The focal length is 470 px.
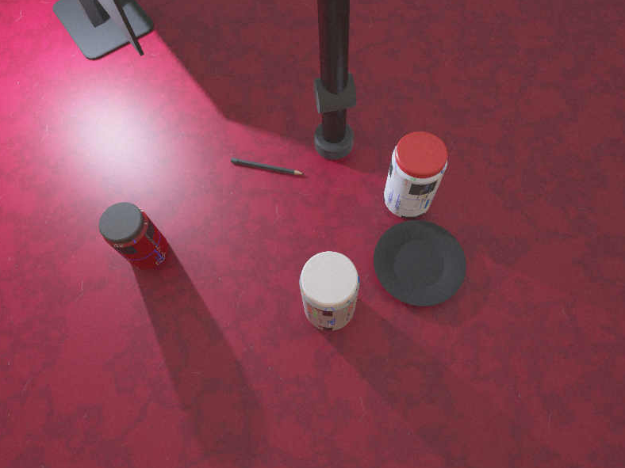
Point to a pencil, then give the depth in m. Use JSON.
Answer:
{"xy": [265, 166], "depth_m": 0.889}

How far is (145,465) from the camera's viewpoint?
0.69 metres

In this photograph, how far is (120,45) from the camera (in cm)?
103.3

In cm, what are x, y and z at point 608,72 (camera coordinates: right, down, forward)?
(61.3, -33.4, 96.5)

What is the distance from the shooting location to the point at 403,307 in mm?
778

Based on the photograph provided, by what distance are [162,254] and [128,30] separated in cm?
39.8

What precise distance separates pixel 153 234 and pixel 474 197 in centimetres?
57.0

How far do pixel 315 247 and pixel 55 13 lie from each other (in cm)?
84.0

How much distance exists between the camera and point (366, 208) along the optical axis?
0.86m

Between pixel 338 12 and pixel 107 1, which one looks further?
pixel 107 1

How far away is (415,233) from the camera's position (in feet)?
2.70

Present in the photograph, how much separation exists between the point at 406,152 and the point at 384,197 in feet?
0.47

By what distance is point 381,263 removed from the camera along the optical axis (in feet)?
2.62

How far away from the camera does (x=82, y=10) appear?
107.9cm

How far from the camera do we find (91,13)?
102.6 centimetres

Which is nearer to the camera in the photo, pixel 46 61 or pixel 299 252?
pixel 299 252

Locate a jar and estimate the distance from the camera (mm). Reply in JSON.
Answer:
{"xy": [329, 290], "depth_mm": 638}

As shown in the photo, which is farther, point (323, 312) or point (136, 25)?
point (136, 25)

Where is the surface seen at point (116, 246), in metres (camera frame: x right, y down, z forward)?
(-0.305, 0.020, 0.724)
